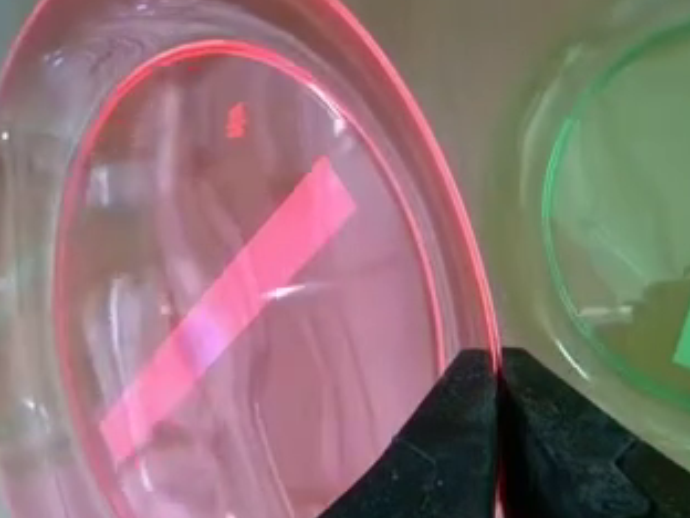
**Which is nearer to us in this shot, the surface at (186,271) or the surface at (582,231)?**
the surface at (186,271)

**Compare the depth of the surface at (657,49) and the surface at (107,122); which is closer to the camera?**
the surface at (107,122)

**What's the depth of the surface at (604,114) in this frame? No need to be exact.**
21 centimetres

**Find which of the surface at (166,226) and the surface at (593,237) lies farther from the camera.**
the surface at (593,237)

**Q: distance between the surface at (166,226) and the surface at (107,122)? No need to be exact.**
3 centimetres

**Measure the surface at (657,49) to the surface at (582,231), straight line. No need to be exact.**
6 centimetres

